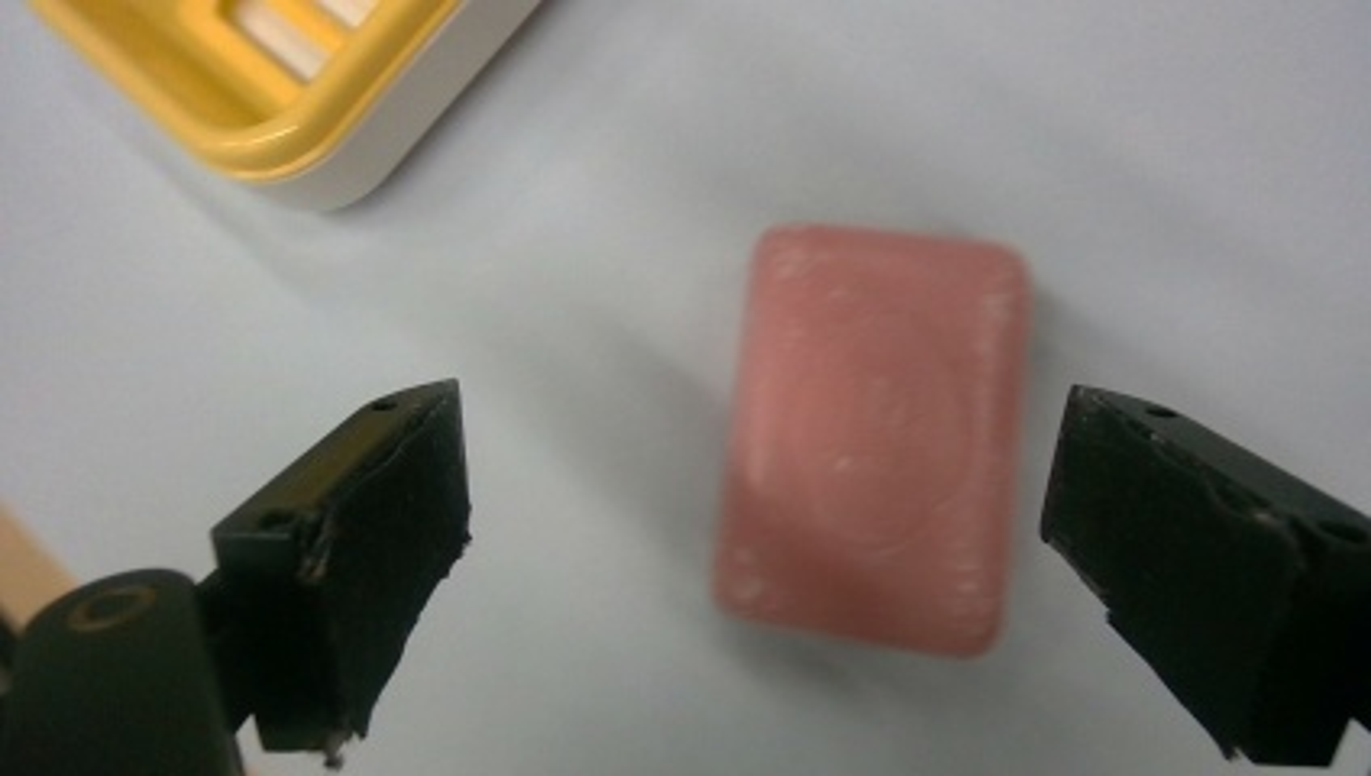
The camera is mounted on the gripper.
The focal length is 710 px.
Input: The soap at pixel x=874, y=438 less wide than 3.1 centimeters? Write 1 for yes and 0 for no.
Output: 0
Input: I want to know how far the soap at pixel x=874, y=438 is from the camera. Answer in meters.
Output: 0.126 meters
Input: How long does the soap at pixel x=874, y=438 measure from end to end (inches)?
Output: 2.9 inches
